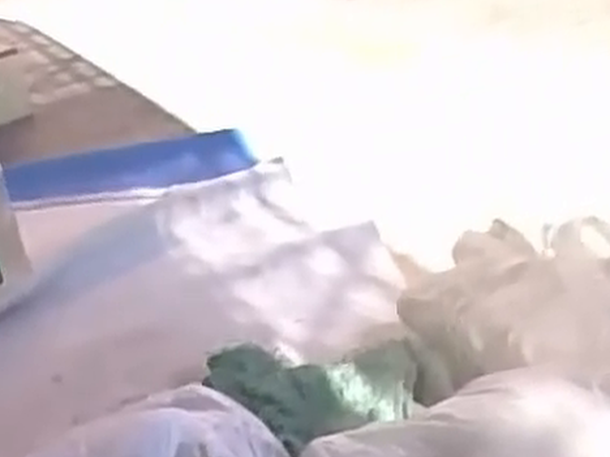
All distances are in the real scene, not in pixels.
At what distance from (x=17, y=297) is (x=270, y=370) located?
0.599m

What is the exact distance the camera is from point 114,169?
228.3 cm

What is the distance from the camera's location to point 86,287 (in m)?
1.721

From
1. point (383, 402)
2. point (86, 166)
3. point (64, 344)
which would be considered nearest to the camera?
point (383, 402)

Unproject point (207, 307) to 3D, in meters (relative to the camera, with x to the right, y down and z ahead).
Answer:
(-0.160, 0.131, 1.663)

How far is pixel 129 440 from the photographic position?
2.857 ft

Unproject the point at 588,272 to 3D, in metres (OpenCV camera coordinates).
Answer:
(0.301, 0.047, 1.107)

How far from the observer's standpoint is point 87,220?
2119mm

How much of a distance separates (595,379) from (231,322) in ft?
2.364

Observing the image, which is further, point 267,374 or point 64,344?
point 64,344

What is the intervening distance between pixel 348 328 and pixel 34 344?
50.6 cm

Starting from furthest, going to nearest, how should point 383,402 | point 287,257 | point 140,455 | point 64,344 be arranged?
point 287,257 → point 64,344 → point 383,402 → point 140,455

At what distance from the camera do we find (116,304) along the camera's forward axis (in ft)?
5.489

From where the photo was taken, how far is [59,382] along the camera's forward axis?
154.6 cm

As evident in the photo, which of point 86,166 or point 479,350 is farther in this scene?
point 86,166

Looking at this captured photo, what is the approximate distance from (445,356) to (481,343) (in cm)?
19.7

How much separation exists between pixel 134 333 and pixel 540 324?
0.752m

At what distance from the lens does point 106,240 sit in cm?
174.8

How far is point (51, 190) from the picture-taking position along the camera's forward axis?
2310mm

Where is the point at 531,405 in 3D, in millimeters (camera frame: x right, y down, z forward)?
(205, 161, 944)

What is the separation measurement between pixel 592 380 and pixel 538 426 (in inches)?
4.42

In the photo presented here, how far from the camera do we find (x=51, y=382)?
1547 mm
